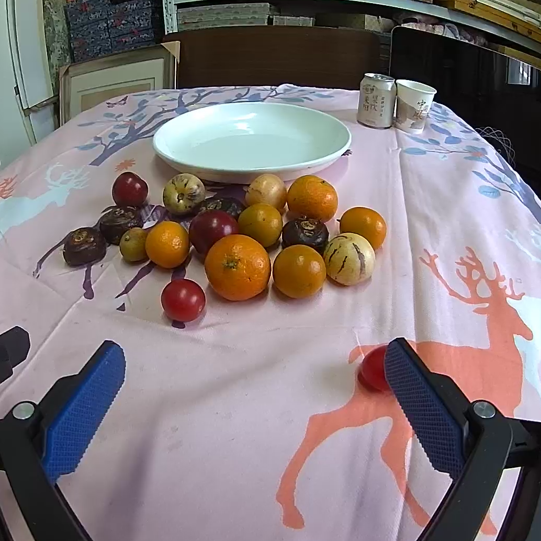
[INFO] estimated width of the small red tomato at (183, 297): 3 centimeters
[INFO] the orange at (235, 261) span across: 4 centimeters
[INFO] more remote of the orange at (235, 261) and the paper cup at (416, 96): the paper cup
[INFO] the small red tomato at (183, 297) z distance from camera: 21 centimeters
